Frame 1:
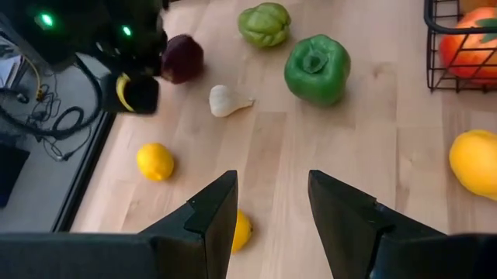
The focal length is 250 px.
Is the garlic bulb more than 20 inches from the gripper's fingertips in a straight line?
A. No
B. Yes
A.

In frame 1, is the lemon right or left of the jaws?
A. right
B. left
B.

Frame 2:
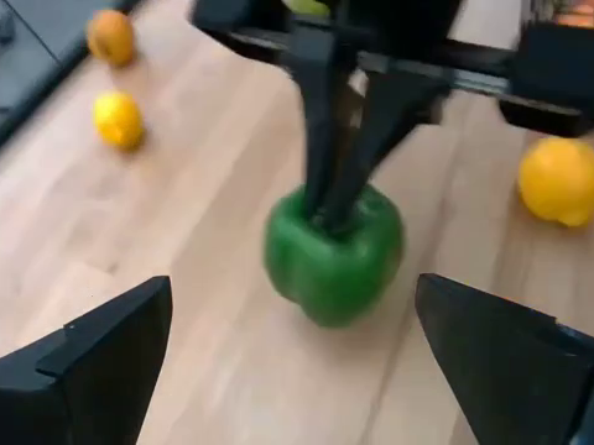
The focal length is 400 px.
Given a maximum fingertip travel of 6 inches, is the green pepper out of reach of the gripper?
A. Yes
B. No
B.

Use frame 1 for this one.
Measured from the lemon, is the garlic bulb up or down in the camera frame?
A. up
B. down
A.

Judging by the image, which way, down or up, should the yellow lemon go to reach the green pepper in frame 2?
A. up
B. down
B.

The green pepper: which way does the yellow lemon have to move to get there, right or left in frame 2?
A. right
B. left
B.

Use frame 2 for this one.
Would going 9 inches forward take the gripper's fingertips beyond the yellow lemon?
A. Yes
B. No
A.

